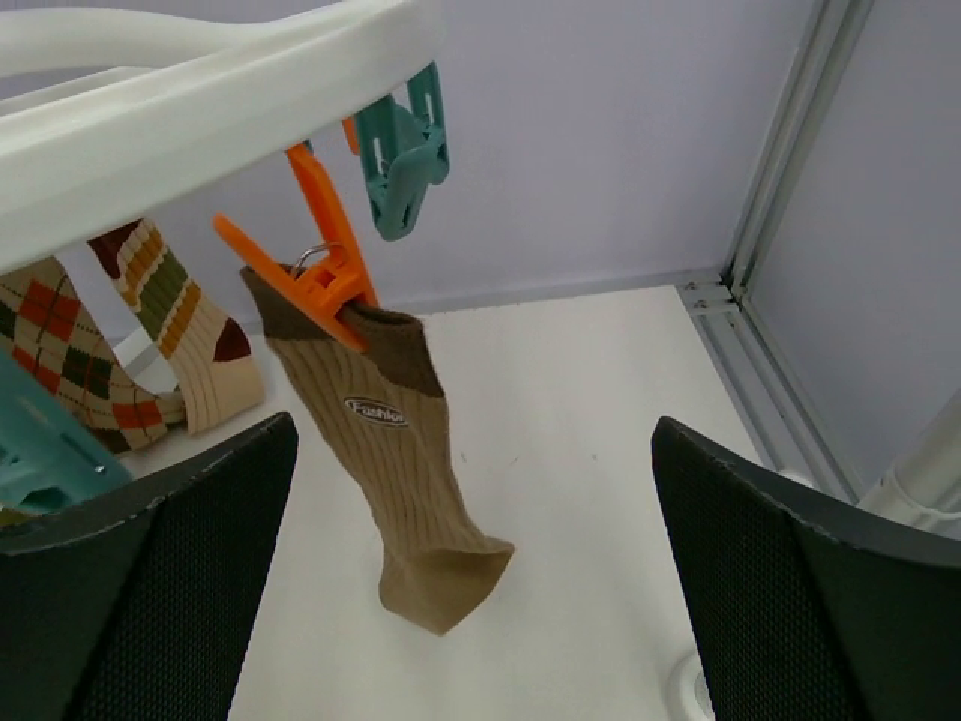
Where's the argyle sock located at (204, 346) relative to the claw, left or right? Left.
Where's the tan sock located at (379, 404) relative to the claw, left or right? Left.
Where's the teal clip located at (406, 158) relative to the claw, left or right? Left.
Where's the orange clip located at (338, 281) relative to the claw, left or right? Left.
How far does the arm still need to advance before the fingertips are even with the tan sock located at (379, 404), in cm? About 3.5 centimeters.
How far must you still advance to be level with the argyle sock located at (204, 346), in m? About 0.237 meters.
